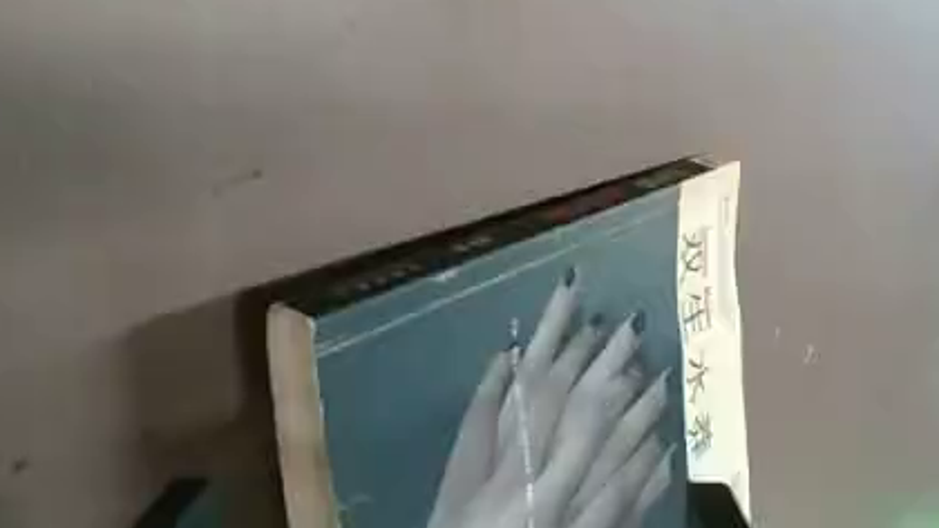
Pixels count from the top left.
Compute the displacement from the fingertips to the book at column 501, row 390 in the end-effector frame. Answer: right by 0.7 cm; up by 0.0 cm; forward by 6.0 cm
